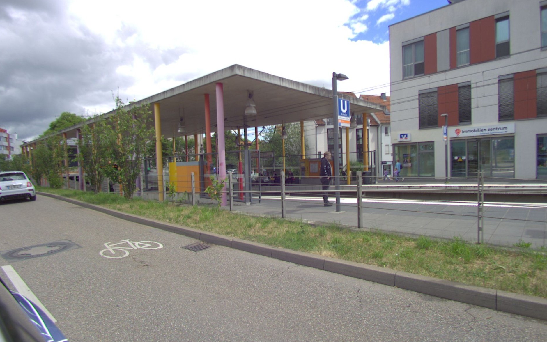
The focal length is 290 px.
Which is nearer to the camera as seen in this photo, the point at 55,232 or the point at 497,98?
the point at 55,232

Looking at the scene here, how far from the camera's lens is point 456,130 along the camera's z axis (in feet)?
69.1

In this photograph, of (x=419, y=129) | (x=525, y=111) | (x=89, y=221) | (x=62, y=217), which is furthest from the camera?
(x=419, y=129)

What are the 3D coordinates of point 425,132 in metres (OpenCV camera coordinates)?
(11.72, -2.89, 22.59)

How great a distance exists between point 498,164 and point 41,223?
24.8 metres

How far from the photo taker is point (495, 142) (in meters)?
19.8

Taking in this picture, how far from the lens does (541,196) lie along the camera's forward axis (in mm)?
13193

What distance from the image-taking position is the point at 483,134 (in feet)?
65.9

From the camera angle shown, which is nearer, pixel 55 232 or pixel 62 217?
pixel 55 232

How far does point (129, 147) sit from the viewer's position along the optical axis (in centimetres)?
1098

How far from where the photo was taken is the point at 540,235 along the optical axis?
492 cm

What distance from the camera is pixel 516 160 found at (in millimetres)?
19014

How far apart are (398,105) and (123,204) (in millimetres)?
21483

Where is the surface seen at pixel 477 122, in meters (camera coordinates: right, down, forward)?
(14.11, -3.23, 20.34)

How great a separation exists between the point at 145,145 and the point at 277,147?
31.9 m

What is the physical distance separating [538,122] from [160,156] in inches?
898

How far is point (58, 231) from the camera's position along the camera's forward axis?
735 centimetres

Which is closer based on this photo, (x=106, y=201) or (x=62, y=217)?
(x=62, y=217)

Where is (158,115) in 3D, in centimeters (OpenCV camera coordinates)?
(-635, -294, 1587)

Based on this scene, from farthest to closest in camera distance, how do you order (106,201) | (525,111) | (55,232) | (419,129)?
(419,129) > (525,111) > (106,201) > (55,232)

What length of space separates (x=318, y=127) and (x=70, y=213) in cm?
3397

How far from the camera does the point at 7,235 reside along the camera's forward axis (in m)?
7.01

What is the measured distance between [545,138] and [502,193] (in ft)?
25.8
